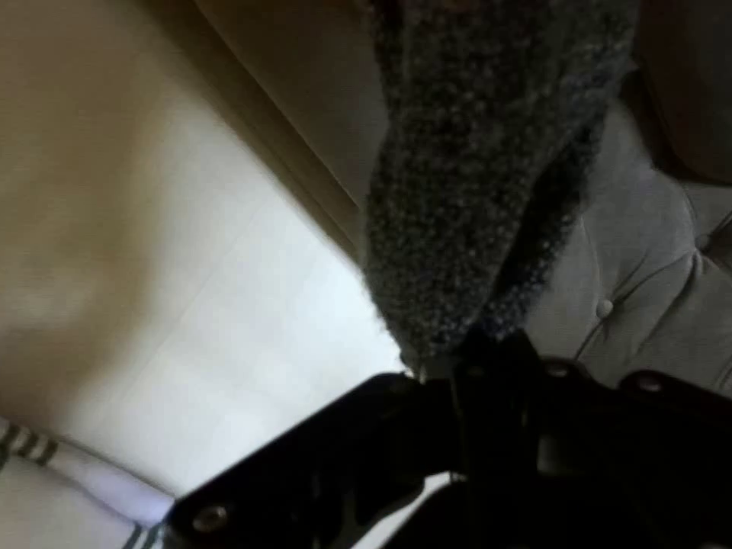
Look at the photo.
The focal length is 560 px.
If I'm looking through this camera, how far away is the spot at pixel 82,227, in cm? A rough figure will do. 44 cm
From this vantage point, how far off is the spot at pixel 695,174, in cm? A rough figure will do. 63 cm
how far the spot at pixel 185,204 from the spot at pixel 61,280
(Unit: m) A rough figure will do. 0.12 m
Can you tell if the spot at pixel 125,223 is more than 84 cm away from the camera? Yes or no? no
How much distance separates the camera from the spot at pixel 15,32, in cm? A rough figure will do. 42 cm
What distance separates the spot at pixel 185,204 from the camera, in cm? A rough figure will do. 51 cm
